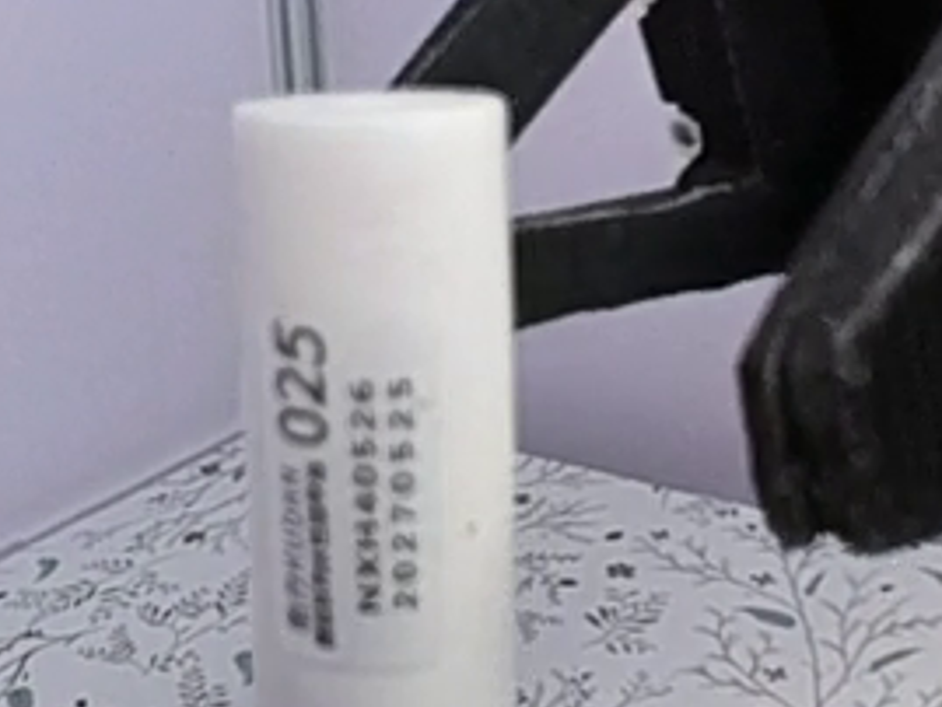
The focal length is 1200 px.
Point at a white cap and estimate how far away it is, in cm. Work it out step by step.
Location: (372, 197)
Opposite edges: (253, 484), (512, 475)
Apparent size = √((512 − 253)² + (484 − 475)²) = 259 px
Actual size ≈ 1.3 cm
Distance = focal length × actual size / apparent size = 1200 × 1.3 / 259 = 6.0 cm
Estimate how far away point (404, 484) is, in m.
0.058
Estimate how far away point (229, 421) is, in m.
0.877
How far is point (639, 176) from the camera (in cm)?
75.0
